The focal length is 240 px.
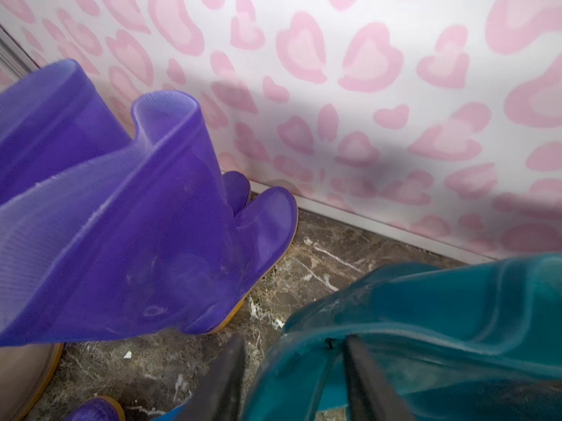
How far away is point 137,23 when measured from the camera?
0.31 m

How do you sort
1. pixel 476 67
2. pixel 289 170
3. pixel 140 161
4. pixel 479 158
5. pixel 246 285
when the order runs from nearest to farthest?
pixel 140 161
pixel 476 67
pixel 479 158
pixel 246 285
pixel 289 170

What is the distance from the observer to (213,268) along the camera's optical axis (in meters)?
0.25

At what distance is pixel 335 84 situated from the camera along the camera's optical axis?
26.1 cm

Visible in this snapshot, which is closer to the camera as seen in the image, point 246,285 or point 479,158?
point 479,158

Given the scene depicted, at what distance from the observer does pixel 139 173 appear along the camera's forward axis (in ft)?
0.45

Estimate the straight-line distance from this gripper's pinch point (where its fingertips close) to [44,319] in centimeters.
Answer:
11.5

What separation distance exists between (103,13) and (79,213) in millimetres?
332

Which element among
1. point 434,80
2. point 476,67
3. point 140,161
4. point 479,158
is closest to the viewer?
point 140,161

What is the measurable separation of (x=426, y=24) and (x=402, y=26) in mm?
18

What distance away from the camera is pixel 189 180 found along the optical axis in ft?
0.57

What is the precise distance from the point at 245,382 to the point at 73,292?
0.862ft

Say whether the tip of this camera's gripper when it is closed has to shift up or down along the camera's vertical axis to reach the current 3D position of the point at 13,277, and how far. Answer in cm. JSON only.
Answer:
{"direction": "up", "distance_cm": 2.3}

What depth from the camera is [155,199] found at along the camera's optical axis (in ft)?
0.50

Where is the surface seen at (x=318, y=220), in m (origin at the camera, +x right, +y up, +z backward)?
(0.067, -0.016, -0.412)

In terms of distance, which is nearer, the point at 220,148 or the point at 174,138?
the point at 174,138

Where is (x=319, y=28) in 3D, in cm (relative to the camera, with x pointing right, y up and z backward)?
(3.7, 16.4, -22.7)

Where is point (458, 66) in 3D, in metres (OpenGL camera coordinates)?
(0.157, 0.119, -0.201)

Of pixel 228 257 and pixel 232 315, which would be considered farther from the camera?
pixel 232 315

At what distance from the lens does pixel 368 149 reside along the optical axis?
310 millimetres

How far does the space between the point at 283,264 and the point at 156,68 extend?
335 mm

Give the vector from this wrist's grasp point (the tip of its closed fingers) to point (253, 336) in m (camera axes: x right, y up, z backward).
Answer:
(-0.043, -0.116, -0.242)

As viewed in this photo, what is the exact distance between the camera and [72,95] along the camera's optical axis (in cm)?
18.1

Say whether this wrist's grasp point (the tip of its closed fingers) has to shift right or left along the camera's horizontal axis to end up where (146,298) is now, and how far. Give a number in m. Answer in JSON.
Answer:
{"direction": "left", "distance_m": 0.102}

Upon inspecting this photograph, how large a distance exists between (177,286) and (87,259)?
9.2 centimetres

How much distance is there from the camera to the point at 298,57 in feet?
0.84

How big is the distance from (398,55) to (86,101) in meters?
0.27
